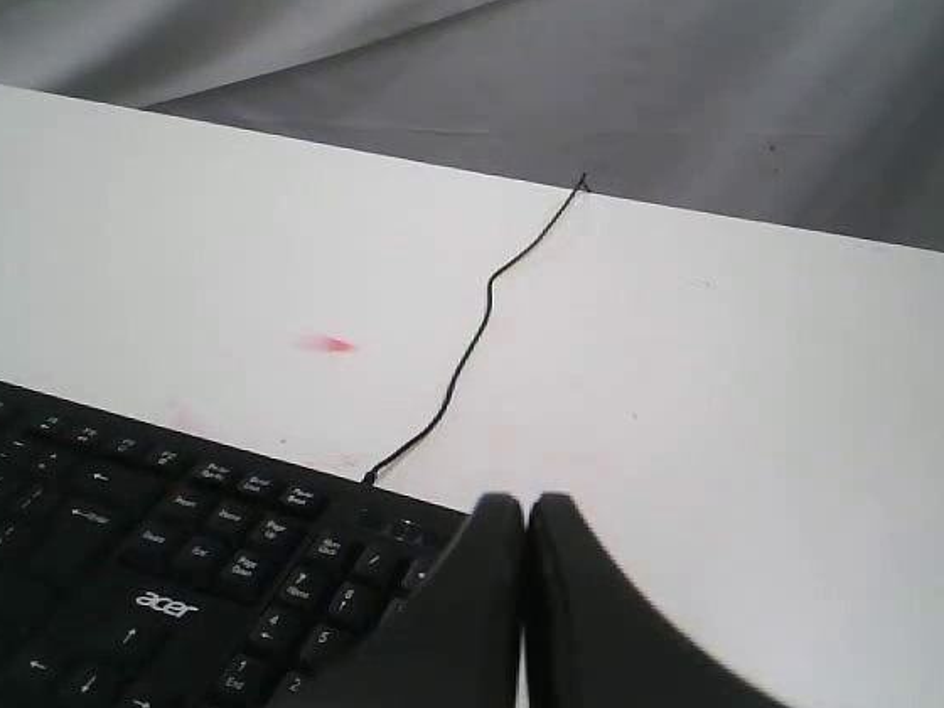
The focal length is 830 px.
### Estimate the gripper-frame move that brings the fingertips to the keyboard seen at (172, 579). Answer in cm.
Left 12.1 cm, down 10.1 cm, forward 15.2 cm

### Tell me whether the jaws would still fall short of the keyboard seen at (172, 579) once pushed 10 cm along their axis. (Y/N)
Y

